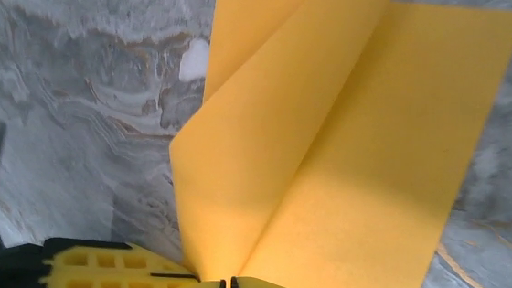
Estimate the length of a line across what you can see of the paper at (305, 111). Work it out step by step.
Actual span ≈ 9.5 cm
Edge pixels: (206, 81), (468, 161)
Apparent span = √((468 − 206)² + (161 − 81)²) = 274 px
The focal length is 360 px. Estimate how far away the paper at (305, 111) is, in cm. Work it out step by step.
Depth = focal length × actual span / apparent span = 360 × 9.5 / 274 = 12.5 cm
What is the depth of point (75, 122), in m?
0.192
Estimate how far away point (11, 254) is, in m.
0.147
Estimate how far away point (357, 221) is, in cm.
12.5
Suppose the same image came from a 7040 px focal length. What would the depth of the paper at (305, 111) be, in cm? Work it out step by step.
Depth = focal length × actual span / apparent span = 7040 × 9.5 / 274 = 244.1 cm
